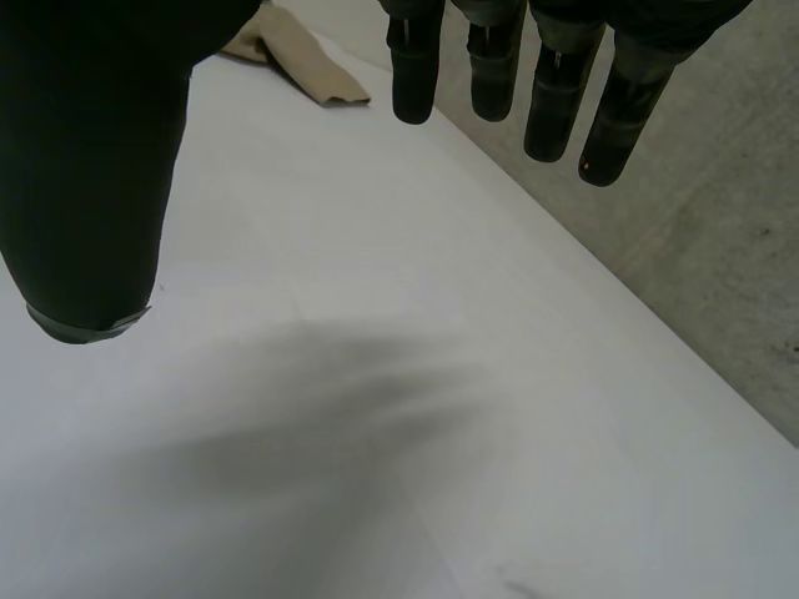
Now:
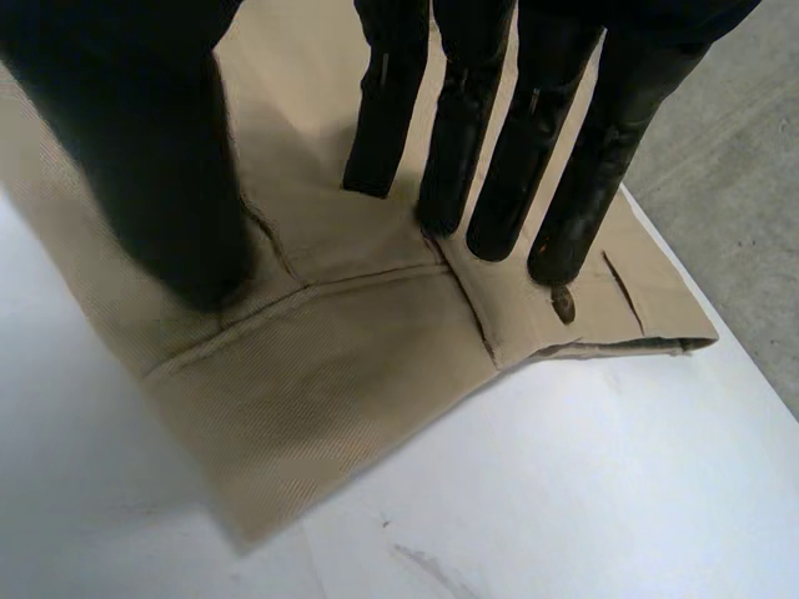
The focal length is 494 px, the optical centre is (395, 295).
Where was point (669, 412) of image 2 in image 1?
[671, 457]
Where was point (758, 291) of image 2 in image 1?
[730, 335]
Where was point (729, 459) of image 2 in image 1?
[729, 488]
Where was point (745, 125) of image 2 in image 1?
[686, 202]
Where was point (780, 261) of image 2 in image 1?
[741, 308]
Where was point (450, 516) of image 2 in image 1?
[531, 556]
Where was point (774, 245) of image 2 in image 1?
[733, 295]
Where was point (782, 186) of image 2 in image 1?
[726, 247]
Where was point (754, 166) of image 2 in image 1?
[701, 234]
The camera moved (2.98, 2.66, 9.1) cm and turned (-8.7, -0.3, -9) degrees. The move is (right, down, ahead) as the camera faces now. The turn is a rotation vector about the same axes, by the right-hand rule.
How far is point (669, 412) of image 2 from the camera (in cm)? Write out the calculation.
Match in image 1: (671, 457)
Lens distortion: small
With the camera's turn undone = (671, 457) rotated by (8.7, 0.3, 9) degrees = (641, 417)
Shift in x = 641 - 669 = -28 px
Pixels from centre = 641 - 395 = 246 px
Depth = (focal length × move right - pixels from centre × move ahead) / shift = (494 × 2.98 - 246 × 9.1) / (-28) = (1472.12 - 2238.6) / (-28) = -766.48 / (-28) = 27.4 cm
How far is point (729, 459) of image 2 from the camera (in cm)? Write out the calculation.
Match in image 1: (729, 488)
Lens distortion: small
With the camera's turn undone = (729, 488) rotated by (8.7, 0.3, 9) degrees = (688, 453)
Shift in x = 688 - 729 = -41 px
Pixels from centre = 688 - 395 = 293 px
Depth = (focal length × move right - pixels from centre × move ahead) / shift = (494 × 2.98 - 293 × 9.1) / (-41) = (1472.12 - 2666.3) / (-41) = -1194.18 / (-41) = 29.1 cm
